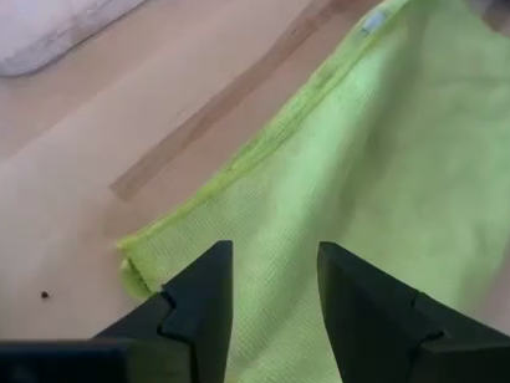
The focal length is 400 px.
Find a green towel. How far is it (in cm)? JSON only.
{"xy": [389, 167], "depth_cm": 22.7}
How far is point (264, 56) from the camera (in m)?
0.247
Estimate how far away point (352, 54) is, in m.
0.241
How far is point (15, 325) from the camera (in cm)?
16.1
